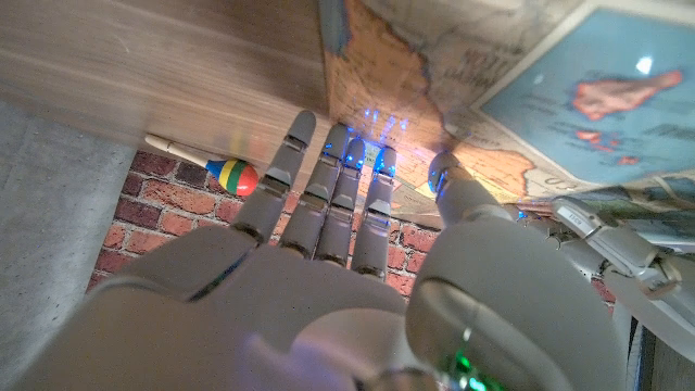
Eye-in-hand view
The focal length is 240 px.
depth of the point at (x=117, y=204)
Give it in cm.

roughly 69.0 centimetres

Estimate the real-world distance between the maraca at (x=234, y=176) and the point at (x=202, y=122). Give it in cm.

roughly 16.1 centimetres

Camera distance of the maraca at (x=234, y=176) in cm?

roughly 41.7 centimetres

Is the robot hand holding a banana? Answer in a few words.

No, it isn't.

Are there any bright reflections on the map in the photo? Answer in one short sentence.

Yes, the map's glossy surface shows bright glare and small blue light reflections.

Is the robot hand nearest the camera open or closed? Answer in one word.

Open

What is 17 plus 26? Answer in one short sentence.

17 plus 26 is 43.

